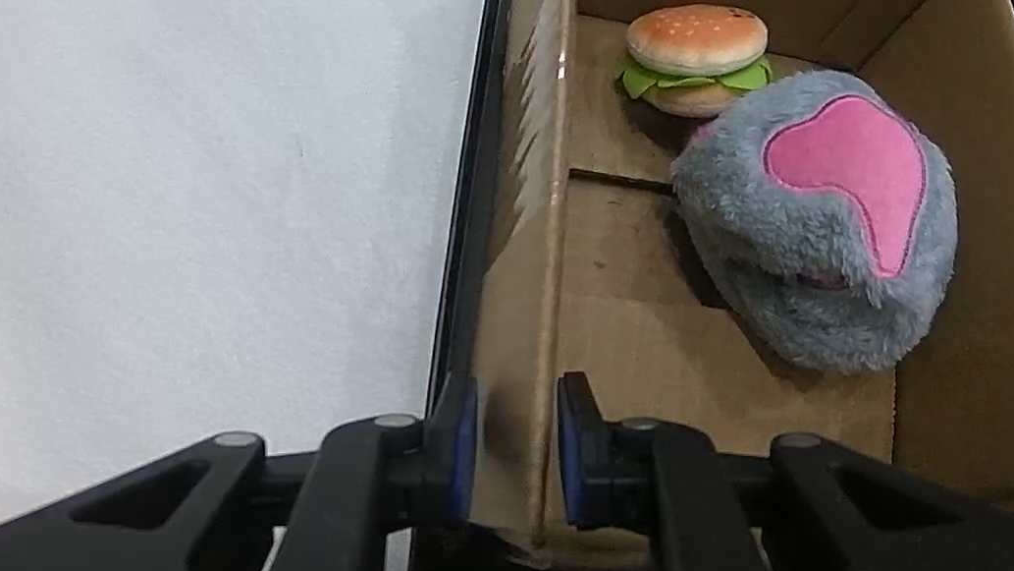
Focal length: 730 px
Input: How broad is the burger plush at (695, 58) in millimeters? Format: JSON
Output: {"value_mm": 45}
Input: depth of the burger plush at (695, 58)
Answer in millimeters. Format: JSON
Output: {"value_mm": 207}
